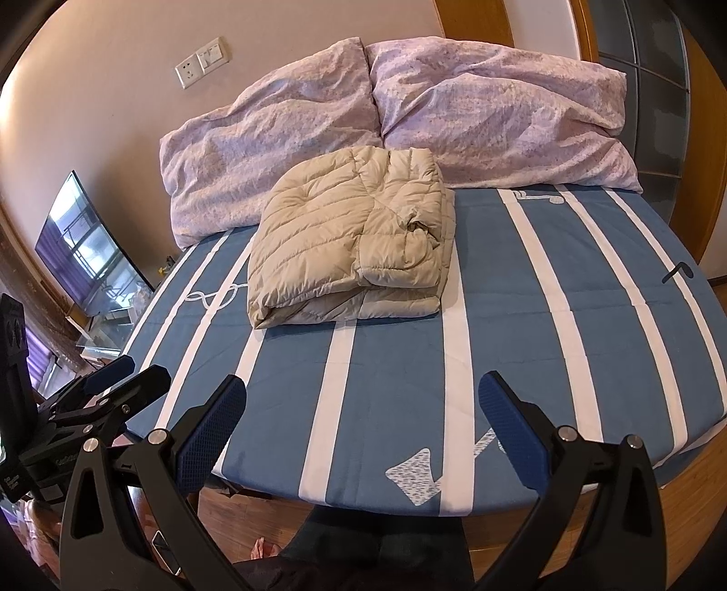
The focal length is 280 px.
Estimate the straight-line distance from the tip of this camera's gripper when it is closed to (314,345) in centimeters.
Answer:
21.3

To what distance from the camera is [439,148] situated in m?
0.47

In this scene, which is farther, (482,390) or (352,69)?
(352,69)

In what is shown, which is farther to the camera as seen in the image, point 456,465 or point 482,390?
point 456,465

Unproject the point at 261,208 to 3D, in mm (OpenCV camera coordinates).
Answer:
(-234, -199, 596)

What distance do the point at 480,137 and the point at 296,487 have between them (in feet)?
1.92

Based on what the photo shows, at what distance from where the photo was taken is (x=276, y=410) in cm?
28.4

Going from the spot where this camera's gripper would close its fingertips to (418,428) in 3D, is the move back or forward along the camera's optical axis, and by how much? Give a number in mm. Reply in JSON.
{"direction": "forward", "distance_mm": 104}

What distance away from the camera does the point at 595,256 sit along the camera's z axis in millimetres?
296

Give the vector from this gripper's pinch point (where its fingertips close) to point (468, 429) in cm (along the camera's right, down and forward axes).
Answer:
(9.5, 8.4, 8.9)

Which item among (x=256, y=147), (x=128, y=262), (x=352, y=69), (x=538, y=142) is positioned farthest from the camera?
(x=128, y=262)

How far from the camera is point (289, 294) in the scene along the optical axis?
1.026ft

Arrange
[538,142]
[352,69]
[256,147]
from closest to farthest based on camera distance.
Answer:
[538,142], [352,69], [256,147]

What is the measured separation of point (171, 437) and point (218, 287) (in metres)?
0.48

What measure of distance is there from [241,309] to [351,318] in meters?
0.20

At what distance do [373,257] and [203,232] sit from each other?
575 mm

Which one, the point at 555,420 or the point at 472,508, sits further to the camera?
the point at 555,420

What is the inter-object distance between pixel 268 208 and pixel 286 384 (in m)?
0.29

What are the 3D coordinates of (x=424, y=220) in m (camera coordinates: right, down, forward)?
(0.073, -0.087, 0.314)

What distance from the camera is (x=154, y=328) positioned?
47.4 centimetres

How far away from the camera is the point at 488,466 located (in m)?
0.19

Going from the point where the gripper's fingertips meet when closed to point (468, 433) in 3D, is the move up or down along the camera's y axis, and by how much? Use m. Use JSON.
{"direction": "down", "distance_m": 0.087}

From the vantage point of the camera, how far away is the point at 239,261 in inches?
20.99

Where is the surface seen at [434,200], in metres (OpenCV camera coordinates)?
(0.093, -0.122, 0.338)

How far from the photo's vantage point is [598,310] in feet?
0.81

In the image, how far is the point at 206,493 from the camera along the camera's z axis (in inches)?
33.71

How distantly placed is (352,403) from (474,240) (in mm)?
282
